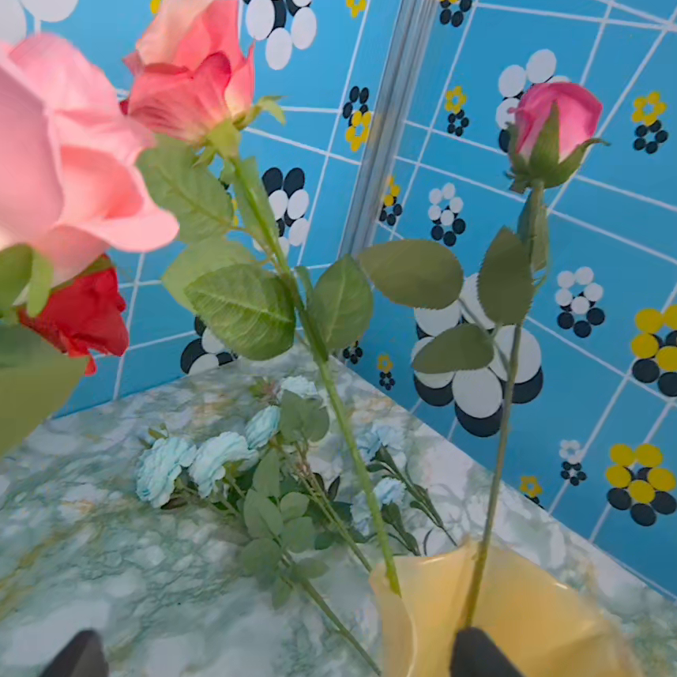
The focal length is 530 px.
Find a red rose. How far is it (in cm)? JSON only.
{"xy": [82, 325], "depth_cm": 27.0}
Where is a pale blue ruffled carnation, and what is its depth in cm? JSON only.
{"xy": [172, 453], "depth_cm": 57.5}
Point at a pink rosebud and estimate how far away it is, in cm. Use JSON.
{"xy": [193, 68], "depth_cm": 22.6}
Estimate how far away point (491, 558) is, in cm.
31.2
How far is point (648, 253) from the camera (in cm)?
61.8
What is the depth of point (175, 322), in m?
0.73
